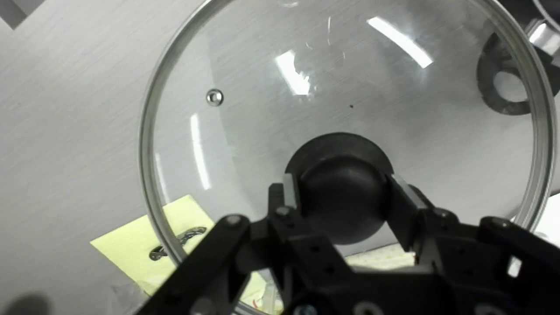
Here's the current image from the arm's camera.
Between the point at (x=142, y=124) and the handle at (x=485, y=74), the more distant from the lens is the handle at (x=485, y=74).
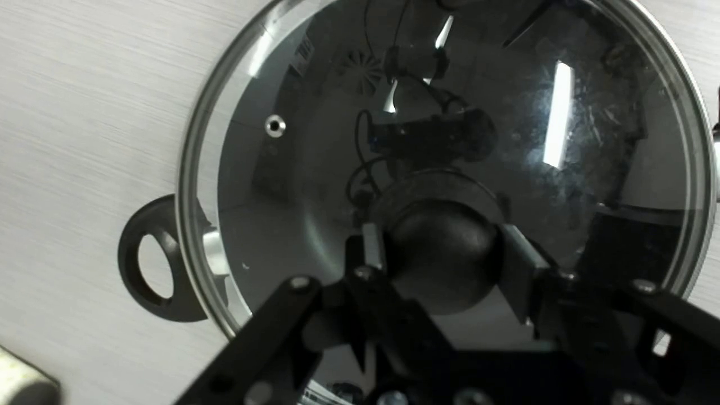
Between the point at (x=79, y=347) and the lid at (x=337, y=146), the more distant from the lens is the point at (x=79, y=347).
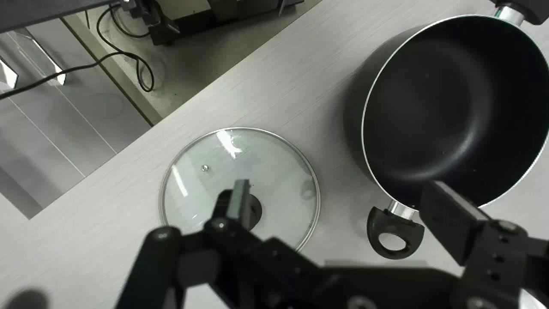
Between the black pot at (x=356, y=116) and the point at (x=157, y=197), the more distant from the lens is the point at (x=157, y=197).
